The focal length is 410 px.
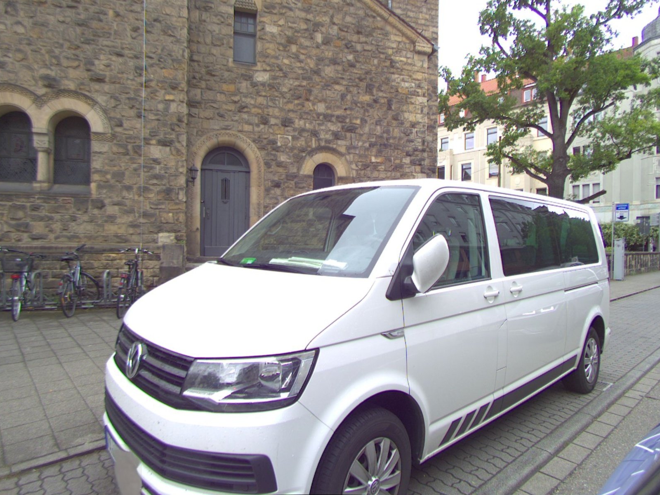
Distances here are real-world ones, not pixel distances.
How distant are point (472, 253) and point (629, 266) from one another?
22.0 m

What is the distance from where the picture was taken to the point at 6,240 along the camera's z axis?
309 inches

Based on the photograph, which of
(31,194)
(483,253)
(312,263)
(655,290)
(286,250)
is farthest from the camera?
(655,290)

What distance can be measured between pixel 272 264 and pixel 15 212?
313 inches

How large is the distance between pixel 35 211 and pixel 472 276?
337 inches

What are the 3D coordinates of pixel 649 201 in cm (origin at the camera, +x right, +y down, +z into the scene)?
(2736, -385, 3577)

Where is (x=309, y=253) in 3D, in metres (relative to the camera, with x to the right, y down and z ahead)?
(-0.13, 0.04, 2.66)

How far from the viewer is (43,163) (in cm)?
811

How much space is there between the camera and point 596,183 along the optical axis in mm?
39261

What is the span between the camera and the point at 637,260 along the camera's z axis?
69.5ft

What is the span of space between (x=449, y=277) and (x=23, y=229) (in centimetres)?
848

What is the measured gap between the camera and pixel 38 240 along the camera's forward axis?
800 centimetres

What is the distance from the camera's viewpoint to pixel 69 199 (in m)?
8.16

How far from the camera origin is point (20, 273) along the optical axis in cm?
636

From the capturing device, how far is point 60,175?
846 cm

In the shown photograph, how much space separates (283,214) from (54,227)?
6859mm

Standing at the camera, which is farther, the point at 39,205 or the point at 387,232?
the point at 39,205

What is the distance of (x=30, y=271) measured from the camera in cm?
660

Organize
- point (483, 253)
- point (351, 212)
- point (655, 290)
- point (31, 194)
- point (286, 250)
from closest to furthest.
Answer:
point (483, 253) < point (286, 250) < point (351, 212) < point (31, 194) < point (655, 290)

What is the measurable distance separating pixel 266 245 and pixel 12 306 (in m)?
5.35

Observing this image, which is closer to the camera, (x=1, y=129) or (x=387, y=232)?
(x=387, y=232)

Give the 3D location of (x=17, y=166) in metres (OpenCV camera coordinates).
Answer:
(-6.38, -1.61, 8.20)

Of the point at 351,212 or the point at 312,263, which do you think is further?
the point at 351,212
